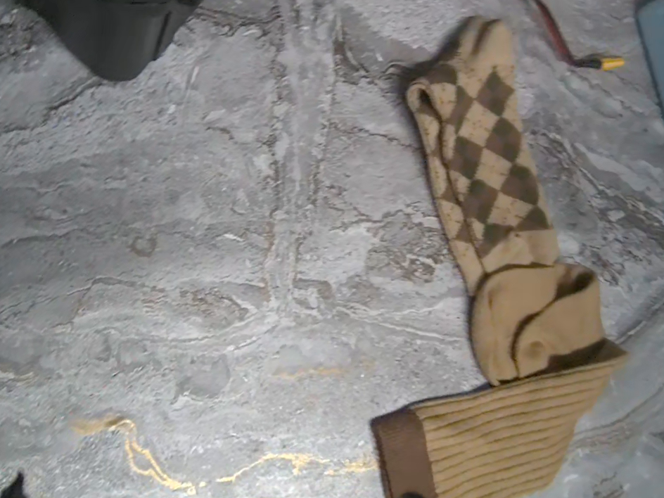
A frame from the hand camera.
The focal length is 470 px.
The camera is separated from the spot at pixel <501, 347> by 13.4 in.
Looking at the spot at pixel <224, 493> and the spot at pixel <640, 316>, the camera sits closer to the spot at pixel <224, 493>.
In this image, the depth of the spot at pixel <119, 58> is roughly 8.7 in.
